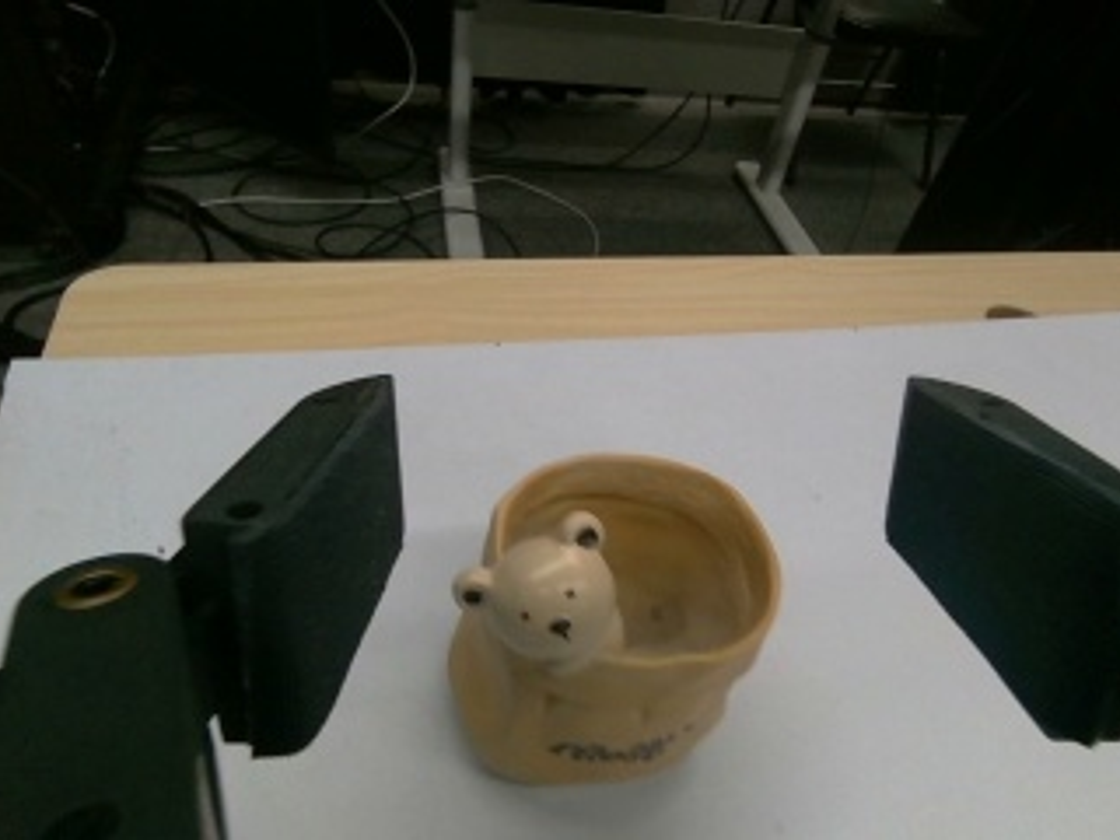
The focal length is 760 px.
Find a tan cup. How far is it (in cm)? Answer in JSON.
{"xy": [607, 722], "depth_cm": 19.1}
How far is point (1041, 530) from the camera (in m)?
0.082
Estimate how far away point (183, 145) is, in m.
1.605
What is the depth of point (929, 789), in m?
0.247
